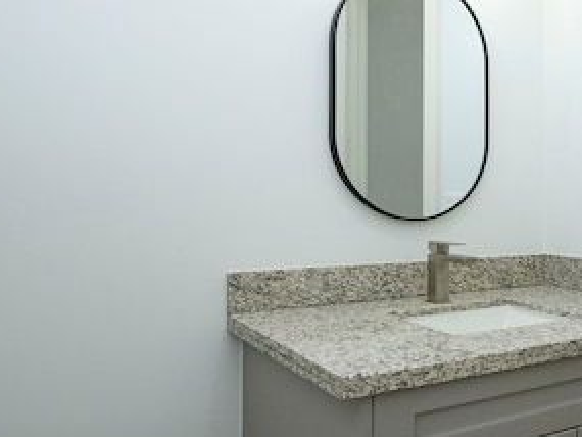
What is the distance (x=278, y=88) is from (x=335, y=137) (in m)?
0.19

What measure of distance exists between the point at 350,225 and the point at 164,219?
0.48 meters

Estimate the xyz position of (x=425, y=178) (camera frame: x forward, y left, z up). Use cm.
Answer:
(170, -40, 12)

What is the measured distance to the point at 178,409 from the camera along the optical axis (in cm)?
148

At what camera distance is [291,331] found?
4.25ft

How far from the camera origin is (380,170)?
1643mm

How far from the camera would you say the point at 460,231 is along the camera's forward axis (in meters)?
1.75

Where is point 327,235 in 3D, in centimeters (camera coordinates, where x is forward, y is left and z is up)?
(160, -11, -4)

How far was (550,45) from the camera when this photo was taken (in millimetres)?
1825

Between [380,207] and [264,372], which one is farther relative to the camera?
[380,207]

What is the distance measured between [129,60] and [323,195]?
22.2 inches

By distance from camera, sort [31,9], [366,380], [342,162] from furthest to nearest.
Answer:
[342,162] > [31,9] > [366,380]

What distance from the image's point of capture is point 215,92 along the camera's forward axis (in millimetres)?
1479

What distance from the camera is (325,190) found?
1.59 m

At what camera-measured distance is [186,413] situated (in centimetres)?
149

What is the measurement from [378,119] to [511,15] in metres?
0.62

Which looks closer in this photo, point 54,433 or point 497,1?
point 54,433

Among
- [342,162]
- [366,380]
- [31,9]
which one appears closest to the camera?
[366,380]

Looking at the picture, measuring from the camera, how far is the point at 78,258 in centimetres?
139

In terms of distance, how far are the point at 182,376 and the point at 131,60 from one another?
0.74m

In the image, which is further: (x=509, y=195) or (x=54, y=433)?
(x=509, y=195)

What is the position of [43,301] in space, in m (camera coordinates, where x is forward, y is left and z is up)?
(1.37, 0.50, -0.17)

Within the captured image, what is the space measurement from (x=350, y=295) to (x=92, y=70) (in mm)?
821
